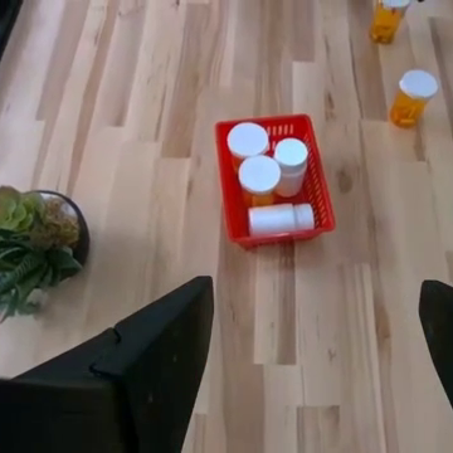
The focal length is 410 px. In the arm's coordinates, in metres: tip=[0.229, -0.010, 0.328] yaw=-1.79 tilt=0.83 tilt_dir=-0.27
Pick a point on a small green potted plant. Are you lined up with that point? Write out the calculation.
Small green potted plant: pixel (29, 227)
Where the gripper would land, going straight down: (278, 406)
Error right in the picture ≈ -0.233 m
Error up in the picture ≈ 0.141 m
Picture right, in the arm's axes = (cos(yaw), sin(yaw)) = (cos(-1.79), sin(-1.79)) = (-0.217, -0.976)
Picture up, in the arm's axes = (-sin(yaw), cos(yaw)) = (0.976, -0.217)
Move = error right × picture right + error up × picture up = -0.233 × (-0.217, -0.976) + 0.141 × (0.976, -0.217) = (0.188, 0.197) m
Goal = tip + move = (0.229, -0.010) + (0.188, 0.197) = (0.417, 0.187) m
Length of the move = √(0.188² + 0.197²) = 0.272 m
Lined up (within 0.02 m)? 0.272 ≥ 0.02, so no
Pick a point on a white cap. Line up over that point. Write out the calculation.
White cap: pixel (248, 137)
Where the gripper would land, going straight down: (278, 406)
Error right in the picture ≈ -0.039 m
Error up in the picture ≈ 0.269 m
Picture right, in the arm's axes = (cos(yaw), sin(yaw)) = (cos(-1.79), sin(-1.79)) = (-0.217, -0.976)
Picture up, in the arm's axes = (-sin(yaw), cos(yaw)) = (0.976, -0.217)
Move = error right × picture right + error up × picture up = -0.039 × (-0.217, -0.976) + 0.269 × (0.976, -0.217) = (0.271, -0.020) m
Goal = tip + move = (0.229, -0.010) + (0.271, -0.020) = (0.500, -0.030) m
Length of the move = √(0.271² + (-0.020)²) = 0.272 m
Lined up already (within 0.02 m)? 0.272 ≥ 0.02, so no
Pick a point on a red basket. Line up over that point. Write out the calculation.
Red basket: pixel (290, 126)
Where the gripper would land, going straight down: (278, 406)
Error right in the picture ≈ 0.008 m
Error up in the picture ≈ 0.304 m
Picture right, in the arm's axes = (cos(yaw), sin(yaw)) = (cos(-1.79), sin(-1.79)) = (-0.217, -0.976)
Picture up, in the arm's axes = (-sin(yaw), cos(yaw)) = (0.976, -0.217)
Move = error right × picture right + error up × picture up = 0.008 × (-0.217, -0.976) + 0.304 × (0.976, -0.217) = (0.295, -0.074) m
Goal = tip + move = (0.229, -0.010) + (0.295, -0.074) = (0.524, -0.084) m
Length of the move = √(0.295² + (-0.074)²) = 0.304 m
Lined up already (within 0.02 m)? 0.304 ≥ 0.02, so no
